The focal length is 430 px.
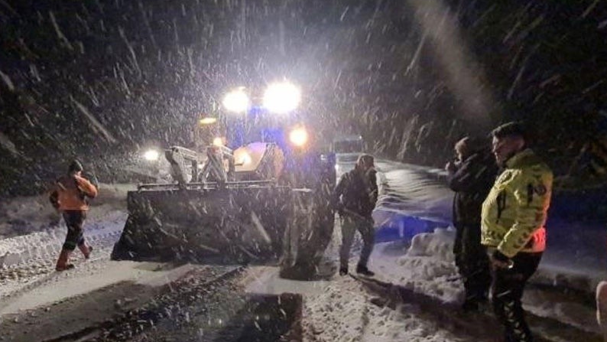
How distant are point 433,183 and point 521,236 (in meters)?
13.3

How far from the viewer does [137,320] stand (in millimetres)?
4362

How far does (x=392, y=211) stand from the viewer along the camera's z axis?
11712 millimetres

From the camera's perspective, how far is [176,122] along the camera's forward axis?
920 inches

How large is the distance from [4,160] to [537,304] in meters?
17.9

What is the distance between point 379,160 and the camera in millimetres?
27710

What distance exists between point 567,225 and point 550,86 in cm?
1305

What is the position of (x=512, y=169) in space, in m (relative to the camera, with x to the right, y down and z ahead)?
(1.58, 0.00, 3.54)

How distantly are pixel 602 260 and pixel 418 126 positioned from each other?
31.5 m

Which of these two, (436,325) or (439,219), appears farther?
(439,219)

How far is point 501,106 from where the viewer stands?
77.5ft

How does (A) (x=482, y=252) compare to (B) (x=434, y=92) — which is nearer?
(A) (x=482, y=252)

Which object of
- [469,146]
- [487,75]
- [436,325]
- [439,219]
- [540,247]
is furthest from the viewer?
[487,75]

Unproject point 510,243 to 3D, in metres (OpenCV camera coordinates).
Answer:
(1.51, 0.55, 3.38)

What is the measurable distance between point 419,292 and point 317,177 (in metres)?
3.45

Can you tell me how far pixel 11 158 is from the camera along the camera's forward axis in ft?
53.1

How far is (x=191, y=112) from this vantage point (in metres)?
13.2

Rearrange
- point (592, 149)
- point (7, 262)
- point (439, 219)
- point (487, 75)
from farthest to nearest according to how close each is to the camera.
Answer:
point (487, 75), point (592, 149), point (439, 219), point (7, 262)

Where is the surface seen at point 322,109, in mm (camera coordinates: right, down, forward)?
(411, -1475, 10621)

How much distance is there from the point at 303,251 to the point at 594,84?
17.3 m

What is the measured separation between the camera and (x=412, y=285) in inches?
230

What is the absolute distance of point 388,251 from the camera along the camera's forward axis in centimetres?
800

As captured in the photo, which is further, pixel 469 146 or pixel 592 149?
pixel 592 149
